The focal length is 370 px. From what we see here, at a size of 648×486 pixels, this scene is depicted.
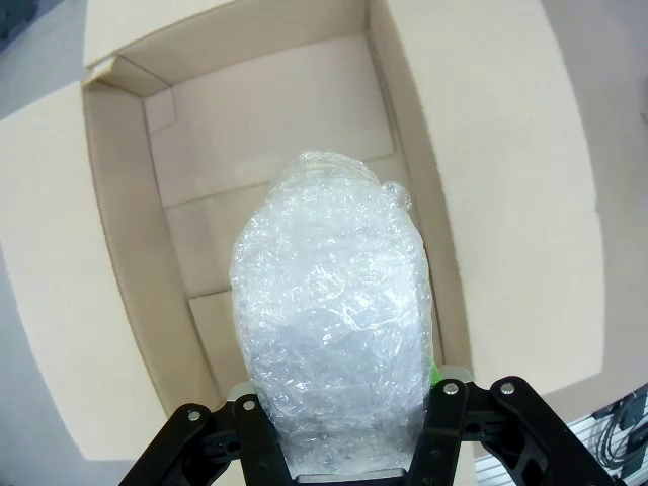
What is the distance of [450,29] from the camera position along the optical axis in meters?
0.21

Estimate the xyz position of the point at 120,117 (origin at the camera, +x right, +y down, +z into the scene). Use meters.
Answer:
(-0.190, -0.122, 0.295)

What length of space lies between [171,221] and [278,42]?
0.676 ft

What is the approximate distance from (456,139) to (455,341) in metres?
0.17

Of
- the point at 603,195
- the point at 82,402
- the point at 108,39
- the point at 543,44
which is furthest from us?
the point at 603,195

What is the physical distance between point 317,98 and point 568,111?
220mm

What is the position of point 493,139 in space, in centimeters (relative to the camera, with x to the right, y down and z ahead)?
(11.4, -7.2, 22.0)

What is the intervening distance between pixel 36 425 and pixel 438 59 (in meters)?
0.80

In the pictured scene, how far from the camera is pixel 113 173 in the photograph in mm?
278

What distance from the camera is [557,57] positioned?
0.20 meters

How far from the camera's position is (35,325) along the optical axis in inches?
10.00

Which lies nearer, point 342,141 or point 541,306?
point 541,306

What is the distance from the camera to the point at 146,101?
1.108 ft

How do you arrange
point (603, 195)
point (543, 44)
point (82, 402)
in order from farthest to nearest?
1. point (603, 195)
2. point (82, 402)
3. point (543, 44)

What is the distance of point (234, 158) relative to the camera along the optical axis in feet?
1.12

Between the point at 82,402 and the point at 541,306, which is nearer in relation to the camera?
the point at 541,306

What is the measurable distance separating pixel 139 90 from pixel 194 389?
0.31 meters

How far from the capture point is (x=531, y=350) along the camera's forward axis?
240mm

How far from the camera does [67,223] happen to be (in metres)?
0.25

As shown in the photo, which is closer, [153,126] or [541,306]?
[541,306]

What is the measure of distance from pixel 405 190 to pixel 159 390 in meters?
0.28

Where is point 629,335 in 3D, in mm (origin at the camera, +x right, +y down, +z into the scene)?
(387, 111, 336)

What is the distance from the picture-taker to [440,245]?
0.27m
